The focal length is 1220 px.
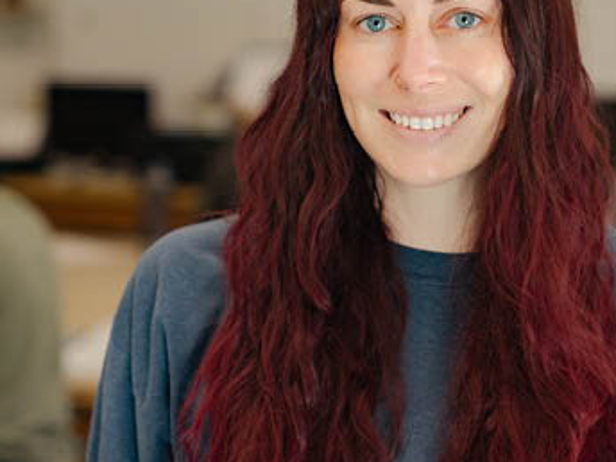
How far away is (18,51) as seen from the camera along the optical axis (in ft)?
22.3

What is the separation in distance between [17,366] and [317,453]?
1401 mm

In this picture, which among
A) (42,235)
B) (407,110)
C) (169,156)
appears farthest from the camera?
(169,156)

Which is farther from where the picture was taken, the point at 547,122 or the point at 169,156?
the point at 169,156

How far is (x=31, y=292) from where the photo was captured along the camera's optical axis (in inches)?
93.4

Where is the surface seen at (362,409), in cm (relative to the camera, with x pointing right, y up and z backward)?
(5, -16, -107)

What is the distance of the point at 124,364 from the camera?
3.79ft

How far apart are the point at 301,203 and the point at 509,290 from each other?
0.20 meters

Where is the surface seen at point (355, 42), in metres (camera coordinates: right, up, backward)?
(0.04, 0.16, -1.03)

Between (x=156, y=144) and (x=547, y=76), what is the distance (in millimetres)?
4983

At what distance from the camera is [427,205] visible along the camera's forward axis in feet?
3.63

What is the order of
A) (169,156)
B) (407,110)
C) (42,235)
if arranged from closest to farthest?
(407,110) → (42,235) → (169,156)

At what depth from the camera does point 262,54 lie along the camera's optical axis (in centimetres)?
599

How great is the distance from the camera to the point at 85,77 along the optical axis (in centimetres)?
648

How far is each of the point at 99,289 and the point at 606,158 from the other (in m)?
2.48

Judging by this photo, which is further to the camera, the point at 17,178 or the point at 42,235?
the point at 17,178

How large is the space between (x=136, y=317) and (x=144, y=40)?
5.42 meters

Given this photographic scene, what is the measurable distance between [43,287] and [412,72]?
1.56m

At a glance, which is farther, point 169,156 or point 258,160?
point 169,156

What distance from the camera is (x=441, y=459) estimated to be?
3.51 feet

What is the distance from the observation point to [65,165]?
6304 millimetres

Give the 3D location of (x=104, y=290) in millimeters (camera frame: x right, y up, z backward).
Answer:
(-571, -169, -3399)

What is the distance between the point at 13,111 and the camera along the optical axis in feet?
22.1
